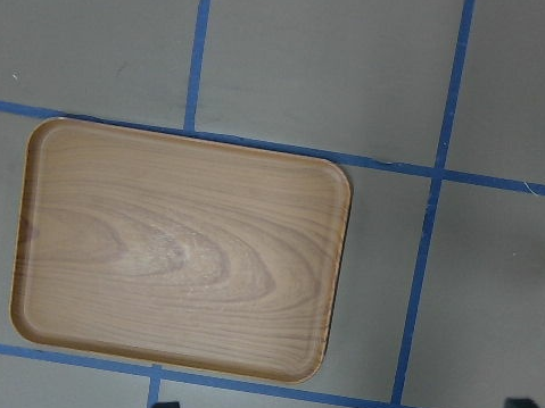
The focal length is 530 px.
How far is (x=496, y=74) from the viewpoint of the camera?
0.495 metres

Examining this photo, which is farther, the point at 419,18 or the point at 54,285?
the point at 54,285

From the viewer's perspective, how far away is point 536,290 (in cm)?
50.6

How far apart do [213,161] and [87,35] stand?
16.6 centimetres

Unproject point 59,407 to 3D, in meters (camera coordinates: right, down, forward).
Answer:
(-0.216, 0.207, 0.538)

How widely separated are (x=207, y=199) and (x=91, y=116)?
135mm

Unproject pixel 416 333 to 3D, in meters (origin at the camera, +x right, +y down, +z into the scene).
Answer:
(0.144, 0.129, 0.515)

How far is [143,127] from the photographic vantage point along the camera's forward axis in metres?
0.515

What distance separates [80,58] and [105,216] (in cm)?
15.1

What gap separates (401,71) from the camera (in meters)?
0.499

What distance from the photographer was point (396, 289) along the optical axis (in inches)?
20.20

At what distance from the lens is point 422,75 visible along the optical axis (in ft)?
1.635

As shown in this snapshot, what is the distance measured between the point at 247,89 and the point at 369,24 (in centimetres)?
12.9

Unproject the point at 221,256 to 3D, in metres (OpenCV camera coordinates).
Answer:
(-0.050, 0.051, 0.518)

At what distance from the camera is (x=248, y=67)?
19.92 inches

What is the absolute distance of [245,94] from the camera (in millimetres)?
508

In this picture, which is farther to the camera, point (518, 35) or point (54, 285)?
point (54, 285)

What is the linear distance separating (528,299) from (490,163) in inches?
5.54

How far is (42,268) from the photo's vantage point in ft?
1.727

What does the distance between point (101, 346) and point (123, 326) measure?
30 mm
